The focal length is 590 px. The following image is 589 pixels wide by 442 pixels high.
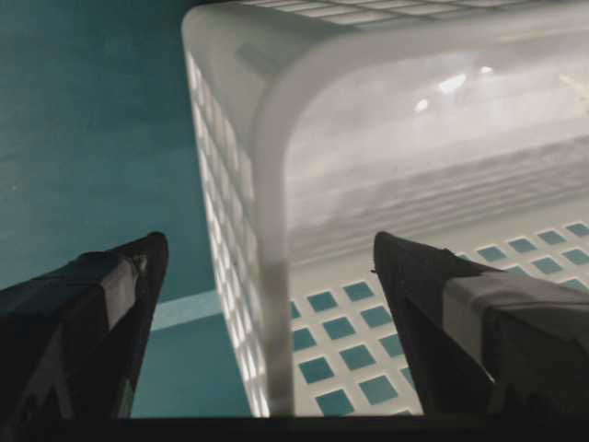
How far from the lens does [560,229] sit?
26.0 cm

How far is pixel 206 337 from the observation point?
0.819ft

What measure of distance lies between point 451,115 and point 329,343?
0.334ft

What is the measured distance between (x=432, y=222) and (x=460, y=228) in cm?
1.5

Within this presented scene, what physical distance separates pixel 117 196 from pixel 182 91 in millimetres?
44

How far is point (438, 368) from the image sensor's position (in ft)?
0.442

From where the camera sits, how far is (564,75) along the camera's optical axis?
0.798ft

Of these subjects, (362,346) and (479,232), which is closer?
(362,346)

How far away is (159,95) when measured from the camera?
19.7cm

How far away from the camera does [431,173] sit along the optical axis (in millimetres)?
242

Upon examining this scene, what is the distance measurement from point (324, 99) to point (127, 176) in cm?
7.5

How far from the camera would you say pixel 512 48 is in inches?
8.97

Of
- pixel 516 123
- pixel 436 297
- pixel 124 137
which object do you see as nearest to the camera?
pixel 436 297

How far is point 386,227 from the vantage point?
247 millimetres

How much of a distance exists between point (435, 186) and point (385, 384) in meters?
0.088

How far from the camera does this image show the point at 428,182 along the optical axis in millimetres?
244

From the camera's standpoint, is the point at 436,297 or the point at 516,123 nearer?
the point at 436,297

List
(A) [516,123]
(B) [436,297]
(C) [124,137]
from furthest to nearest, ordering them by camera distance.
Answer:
(A) [516,123]
(C) [124,137]
(B) [436,297]

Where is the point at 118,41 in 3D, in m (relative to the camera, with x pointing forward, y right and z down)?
(0.185, -0.053, -0.056)

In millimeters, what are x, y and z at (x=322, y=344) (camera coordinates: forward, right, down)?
(212, 14, 46)

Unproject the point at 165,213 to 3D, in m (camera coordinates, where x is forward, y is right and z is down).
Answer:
(0.217, -0.044, -0.002)

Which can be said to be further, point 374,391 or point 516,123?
point 516,123
